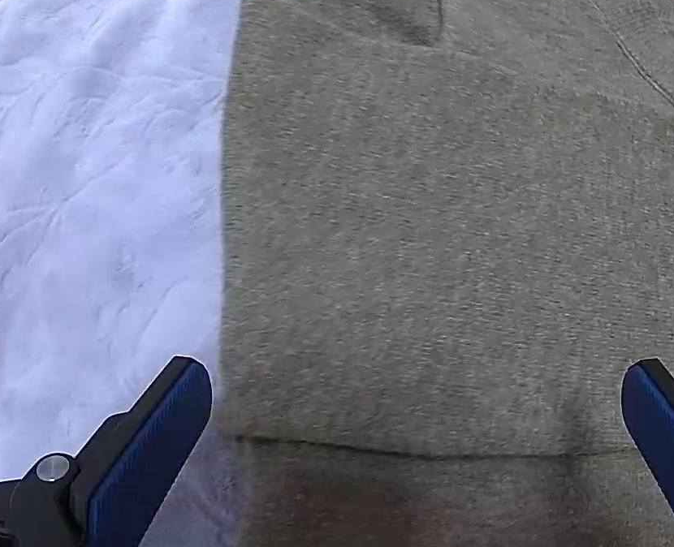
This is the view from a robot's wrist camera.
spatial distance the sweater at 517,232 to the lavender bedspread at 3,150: 21.3 centimeters
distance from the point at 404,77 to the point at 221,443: 14.5 centimeters
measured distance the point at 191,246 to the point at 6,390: 9.3 centimeters
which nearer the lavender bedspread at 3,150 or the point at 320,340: the point at 320,340
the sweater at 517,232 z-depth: 16.2 centimeters
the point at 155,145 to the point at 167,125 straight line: 0.9 centimeters
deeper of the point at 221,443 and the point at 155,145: the point at 155,145
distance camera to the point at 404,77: 17.9 centimeters
